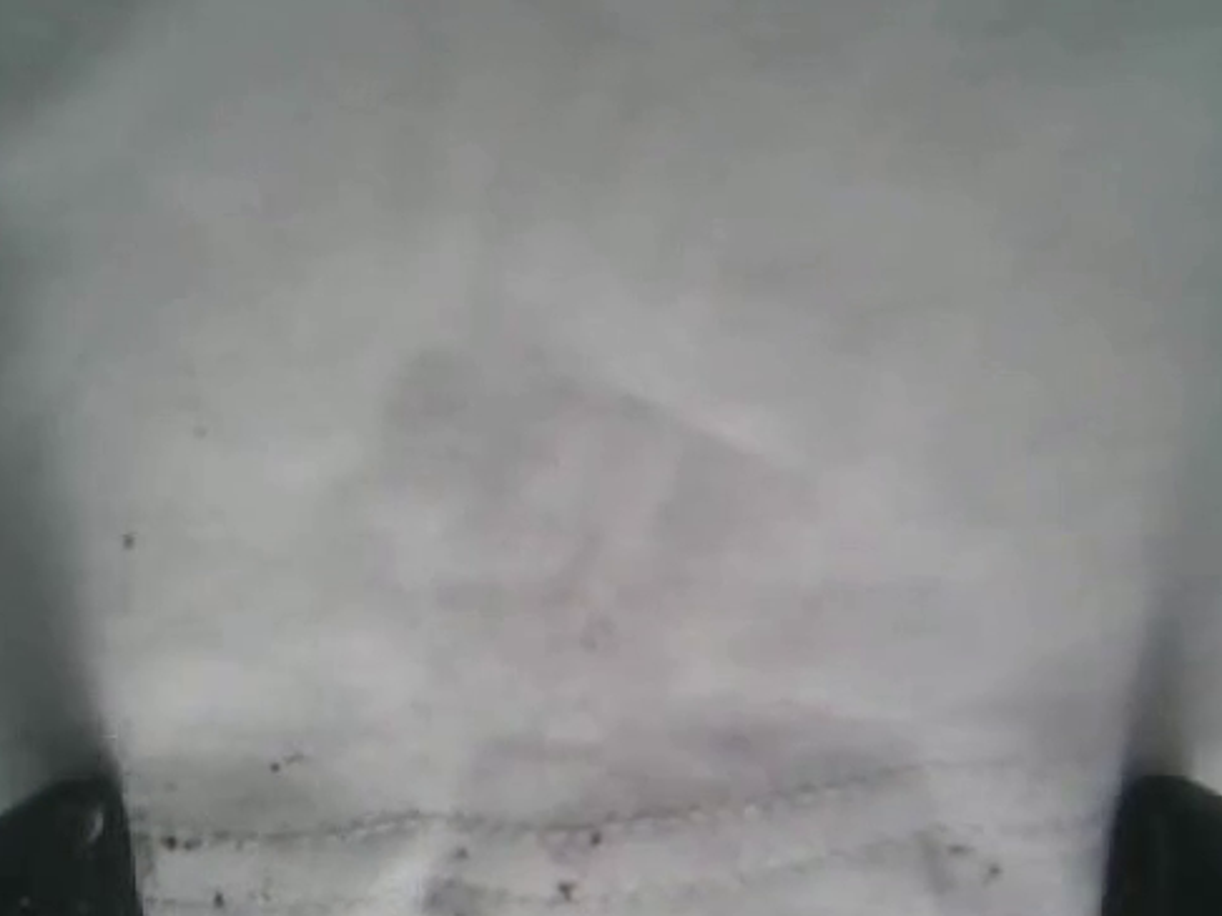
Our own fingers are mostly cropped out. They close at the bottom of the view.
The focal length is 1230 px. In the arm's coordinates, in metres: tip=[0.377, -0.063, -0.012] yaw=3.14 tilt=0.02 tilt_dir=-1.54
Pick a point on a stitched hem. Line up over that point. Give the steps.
Stitched hem: at (573, 852)
Going straight down, the gripper lands at: (631, 863)
Error right in the picture ~ -0.005 m
Error up in the picture ~ 0.002 m
Picture right, in the arm's axes = (cos(yaw), sin(yaw)) = (cos(3.14), sin(3.14)) = (-1.000, 0.002)
Picture up, in the arm's axes = (-sin(yaw), cos(yaw)) = (-0.002, -1.000)
Move = error right * picture right + error up * picture up = -0.005 * (-1.000, 0.002) + 0.002 * (-0.002, -1.000) = (0.005, -0.002) m
New position = tip + move = (0.377, -0.063) + (0.005, -0.002) = (0.382, -0.065) m
Length of the move = sqrt(0.005**2 + (-0.002)**2) = 0.005 m
Lined up before the move (within 0.02 m)? 0.005 < 0.02, so yes
